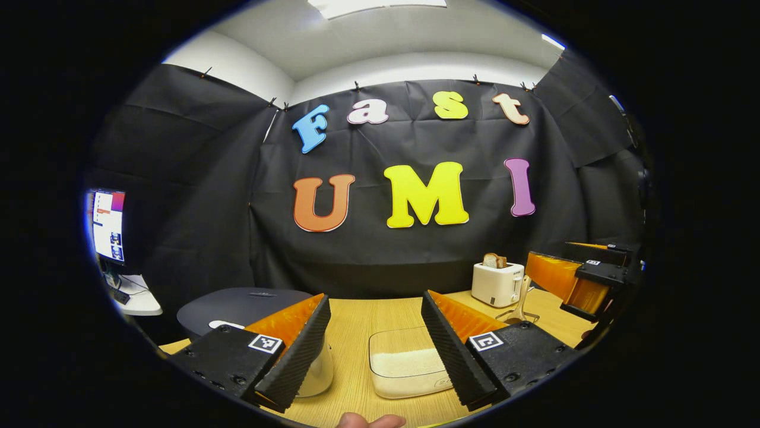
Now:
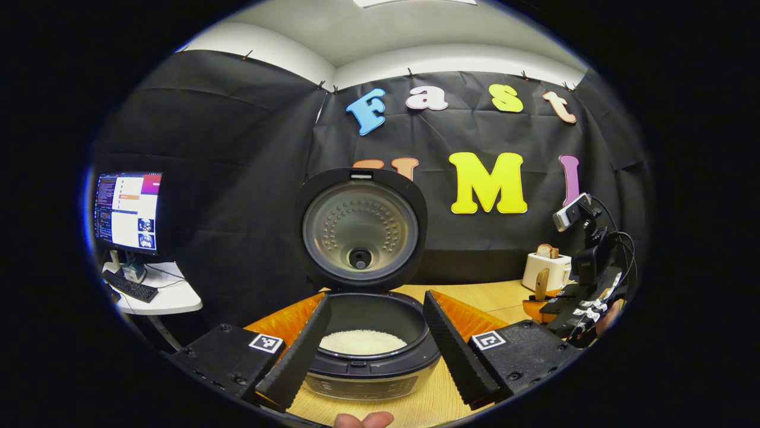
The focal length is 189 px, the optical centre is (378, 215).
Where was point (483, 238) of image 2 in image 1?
[422, 251]
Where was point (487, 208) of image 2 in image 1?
[424, 220]
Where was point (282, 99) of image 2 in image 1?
[233, 118]
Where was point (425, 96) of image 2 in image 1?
[367, 109]
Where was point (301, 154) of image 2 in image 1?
[248, 172]
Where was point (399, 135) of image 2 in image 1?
[338, 151]
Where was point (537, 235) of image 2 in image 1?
[482, 244]
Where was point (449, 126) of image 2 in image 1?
[386, 140]
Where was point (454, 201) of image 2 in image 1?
[390, 215]
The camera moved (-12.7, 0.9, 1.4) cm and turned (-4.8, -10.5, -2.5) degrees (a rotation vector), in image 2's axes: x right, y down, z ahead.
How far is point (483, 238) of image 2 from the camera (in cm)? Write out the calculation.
Match in image 1: (422, 251)
Lens distortion: too large to triangulate
Depth by eye ≈ 67.6 cm
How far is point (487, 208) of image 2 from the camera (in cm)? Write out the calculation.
Match in image 1: (424, 220)
Lens distortion: too large to triangulate
Depth by eye ≈ 67.3 cm
